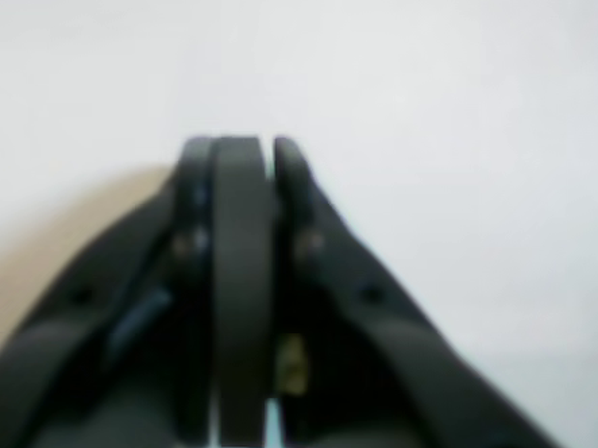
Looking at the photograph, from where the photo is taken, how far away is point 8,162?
0.417 ft

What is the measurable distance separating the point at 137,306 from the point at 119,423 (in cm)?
1.4

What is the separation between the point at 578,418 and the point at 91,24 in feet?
0.358

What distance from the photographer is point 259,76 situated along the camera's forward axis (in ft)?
0.424

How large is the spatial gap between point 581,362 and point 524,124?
0.138ft

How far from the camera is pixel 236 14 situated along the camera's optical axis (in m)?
0.129

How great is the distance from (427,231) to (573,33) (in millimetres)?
43

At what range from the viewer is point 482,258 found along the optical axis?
0.428 ft

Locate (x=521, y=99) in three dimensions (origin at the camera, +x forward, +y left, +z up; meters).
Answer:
(0.131, -0.038, 0.022)

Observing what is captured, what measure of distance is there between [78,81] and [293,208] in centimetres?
5.1

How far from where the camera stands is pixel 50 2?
128 millimetres

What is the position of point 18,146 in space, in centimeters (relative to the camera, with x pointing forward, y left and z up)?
(12.7, 5.0, 1.4)

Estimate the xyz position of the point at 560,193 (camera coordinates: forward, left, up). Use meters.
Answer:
(0.131, -0.045, 0.005)

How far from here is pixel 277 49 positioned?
12.9cm

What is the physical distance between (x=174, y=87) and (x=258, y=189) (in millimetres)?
32

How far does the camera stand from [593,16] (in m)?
0.132

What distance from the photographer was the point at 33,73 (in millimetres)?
128

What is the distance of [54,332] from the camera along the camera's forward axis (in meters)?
0.079
